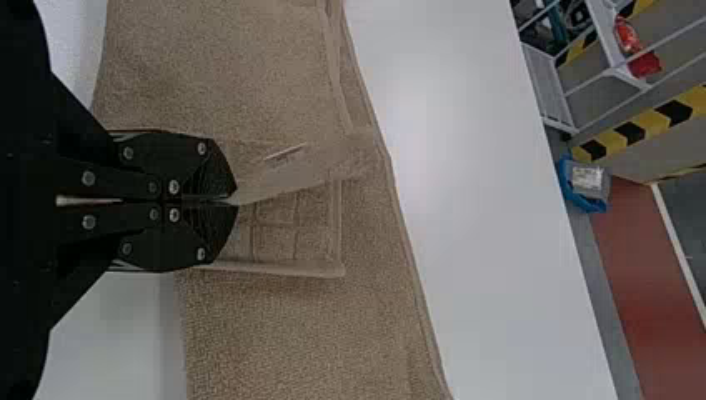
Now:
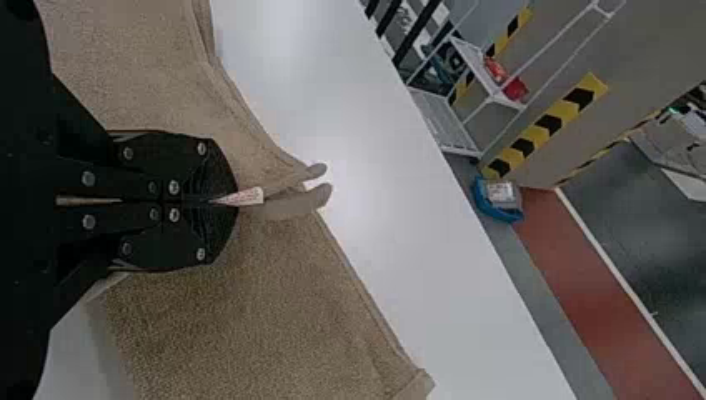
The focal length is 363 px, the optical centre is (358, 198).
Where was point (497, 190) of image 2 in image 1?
[583, 175]
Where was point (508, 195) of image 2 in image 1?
[595, 183]
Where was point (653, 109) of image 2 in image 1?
out of view
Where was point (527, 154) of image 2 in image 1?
[632, 141]
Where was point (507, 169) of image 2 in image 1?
[602, 153]
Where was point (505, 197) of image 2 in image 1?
[591, 184]
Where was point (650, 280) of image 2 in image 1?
out of view
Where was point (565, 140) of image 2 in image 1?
[685, 135]
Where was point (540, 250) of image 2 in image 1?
[612, 249]
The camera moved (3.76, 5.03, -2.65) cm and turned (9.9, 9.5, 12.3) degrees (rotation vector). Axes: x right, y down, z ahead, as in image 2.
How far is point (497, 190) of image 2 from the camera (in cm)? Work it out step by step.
Same point in image 1: (583, 175)
Lens distortion: small
Without the rotation = (583, 175) rotated by (-9.9, -9.5, -12.3) degrees = (504, 199)
Disparity in y = 199 - 190 = 9 px, too small to triangulate
Estimated depth ≈ 206.0 cm
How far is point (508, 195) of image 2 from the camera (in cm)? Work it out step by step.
Same point in image 1: (595, 183)
Lens distortion: small
Without the rotation = (595, 183) rotated by (-9.9, -9.5, -12.3) degrees = (515, 204)
Disparity in y = 204 - 195 = 9 px, too small to triangulate
Estimated depth ≈ 204.2 cm
